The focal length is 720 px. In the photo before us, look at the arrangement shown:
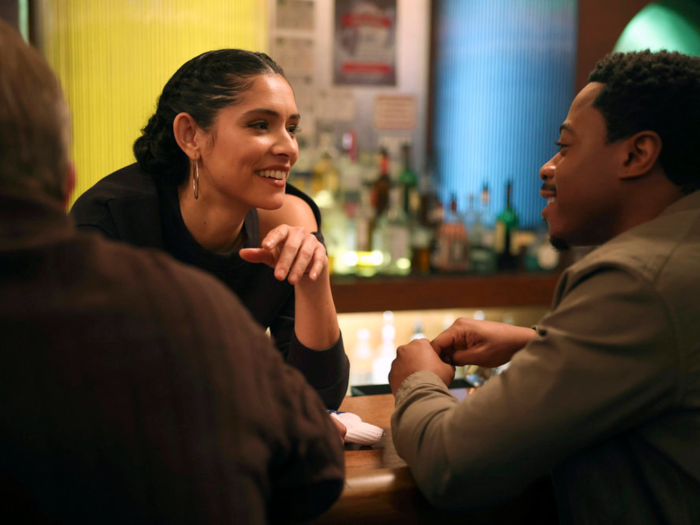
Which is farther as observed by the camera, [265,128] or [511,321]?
[511,321]

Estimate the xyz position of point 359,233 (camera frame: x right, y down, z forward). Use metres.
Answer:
(0.04, -0.10, 2.62)

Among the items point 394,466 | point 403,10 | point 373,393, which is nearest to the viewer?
point 394,466

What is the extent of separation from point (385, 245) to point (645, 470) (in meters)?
1.83

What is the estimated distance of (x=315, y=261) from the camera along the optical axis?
4.35 ft

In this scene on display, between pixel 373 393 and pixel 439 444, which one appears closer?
pixel 439 444

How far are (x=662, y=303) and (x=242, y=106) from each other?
1.00m

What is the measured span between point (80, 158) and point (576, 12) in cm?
199

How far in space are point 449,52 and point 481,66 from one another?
0.14 metres

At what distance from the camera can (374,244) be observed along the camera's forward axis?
2652 mm

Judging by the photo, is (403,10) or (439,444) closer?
(439,444)

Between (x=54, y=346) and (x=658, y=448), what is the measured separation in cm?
67

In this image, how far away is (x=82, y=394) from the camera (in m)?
0.56

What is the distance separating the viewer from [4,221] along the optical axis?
566mm

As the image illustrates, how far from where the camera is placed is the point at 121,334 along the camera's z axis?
1.88 feet

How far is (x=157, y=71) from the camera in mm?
2416

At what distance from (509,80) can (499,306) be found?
959 mm

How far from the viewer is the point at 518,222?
9.91 ft

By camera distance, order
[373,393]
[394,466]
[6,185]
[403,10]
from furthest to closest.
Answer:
[403,10] > [373,393] > [394,466] > [6,185]

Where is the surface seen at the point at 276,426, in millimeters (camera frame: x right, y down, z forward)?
(-67, 151, 662)

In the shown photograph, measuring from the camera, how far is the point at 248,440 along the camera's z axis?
63cm

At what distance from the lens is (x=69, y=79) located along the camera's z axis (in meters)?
2.35

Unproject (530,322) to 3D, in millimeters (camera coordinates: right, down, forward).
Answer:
(788, 261, 3145)
